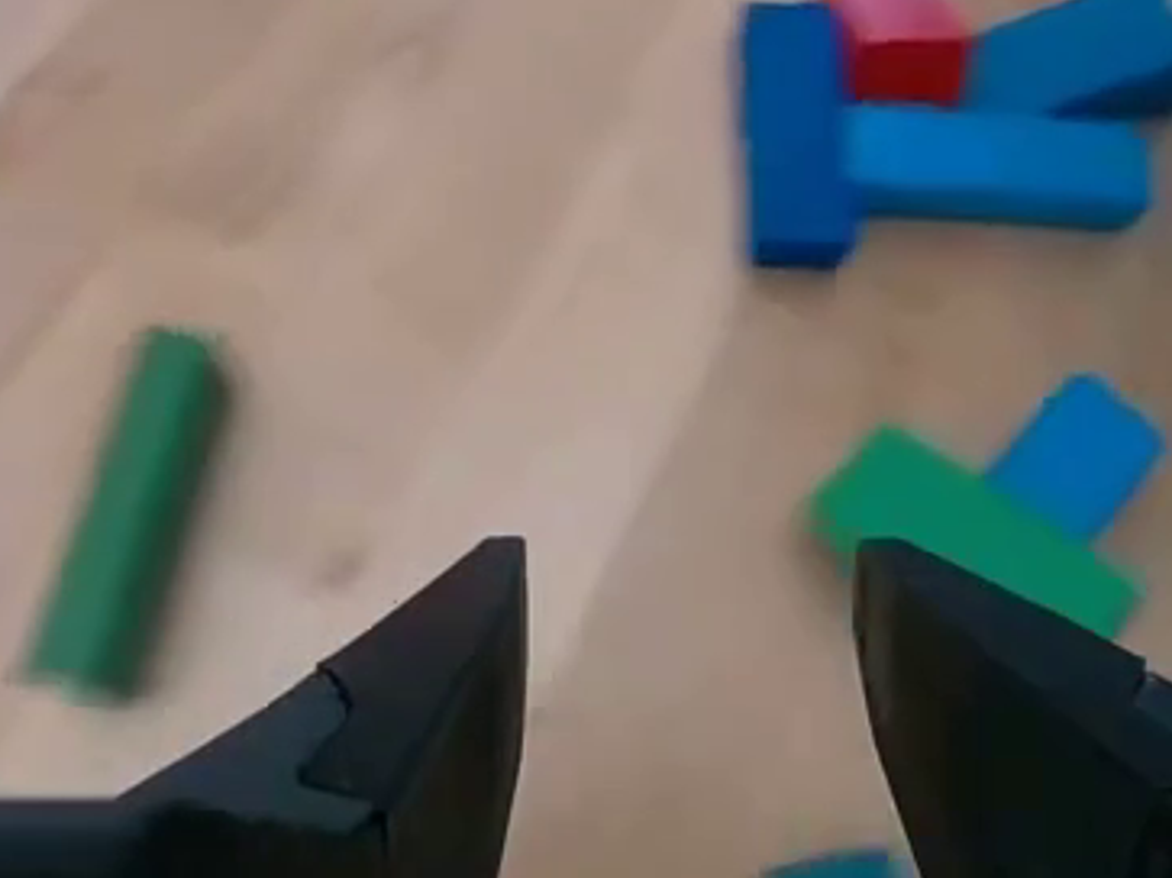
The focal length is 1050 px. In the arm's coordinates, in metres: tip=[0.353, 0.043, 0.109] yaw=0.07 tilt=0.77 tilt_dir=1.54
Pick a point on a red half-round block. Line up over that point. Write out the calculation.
Red half-round block: pixel (905, 27)
Going straight down, the gripper lands at: (583, 744)
Gap right in the picture ≈ 0.077 m
Gap up in the picture ≈ 0.168 m
Picture right, in the arm's axes = (cos(yaw), sin(yaw)) = (cos(0.07), sin(0.07)) = (0.998, 0.070)
Picture up, in the arm's axes = (-sin(yaw), cos(yaw)) = (-0.070, 0.998)
Move = gap right * picture right + gap up * picture up = 0.077 * (0.998, 0.070) + 0.168 * (-0.070, 0.998) = (0.065, 0.173) m
Goal = tip + move = (0.353, 0.043) + (0.065, 0.173) = (0.418, 0.216) m
Distance to move = sqrt(0.065^2 + 0.173^2) = 0.185 m
Lined up to begin with (within 0.02 m)? 0.185 >= 0.02, so no
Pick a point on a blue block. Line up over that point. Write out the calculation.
Blue block: pixel (1099, 56)
Going straight down, the gripper lands at: (583, 744)
Gap right in the picture ≈ 0.131 m
Gap up in the picture ≈ 0.168 m
Picture right, in the arm's axes = (cos(yaw), sin(yaw)) = (cos(0.07), sin(0.07)) = (0.998, 0.070)
Picture up, in the arm's axes = (-sin(yaw), cos(yaw)) = (-0.070, 0.998)
Move = gap right * picture right + gap up * picture up = 0.131 * (0.998, 0.070) + 0.168 * (-0.070, 0.998) = (0.119, 0.177) m
Goal = tip + move = (0.353, 0.043) + (0.119, 0.177) = (0.472, 0.220) m
Distance to move = sqrt(0.119^2 + 0.177^2) = 0.213 m
Lined up to begin with (within 0.02 m)? 0.213 >= 0.02, so no
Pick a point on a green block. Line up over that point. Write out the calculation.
Green block: pixel (95, 640)
Going straight down, the gripper lands at: (583, 744)
Gap right in the picture ≈ -0.092 m
Gap up in the picture ≈ 0.014 m
Picture right, in the arm's axes = (cos(yaw), sin(yaw)) = (cos(0.07), sin(0.07)) = (0.998, 0.070)
Picture up, in the arm's axes = (-sin(yaw), cos(yaw)) = (-0.070, 0.998)
Move = gap right * picture right + gap up * picture up = -0.092 * (0.998, 0.070) + 0.014 * (-0.070, 0.998) = (-0.093, 0.008) m
Goal = tip + move = (0.353, 0.043) + (-0.093, 0.008) = (0.260, 0.051) m
Distance to move = sqrt((-0.093)^2 + 0.008^2) = 0.093 m
Lined up to begin with (within 0.02 m)? 0.093 >= 0.02, so no
